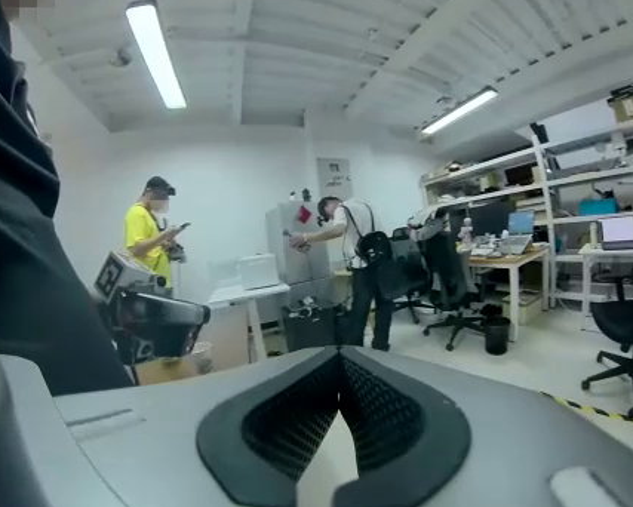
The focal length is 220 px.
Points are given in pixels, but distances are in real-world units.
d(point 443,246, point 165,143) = 3.32 metres.
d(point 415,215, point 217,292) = 1.81 metres.
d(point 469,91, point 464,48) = 0.92 metres.
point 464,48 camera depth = 1.45 metres.
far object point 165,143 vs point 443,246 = Point 165,143.
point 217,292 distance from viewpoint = 1.80 metres.
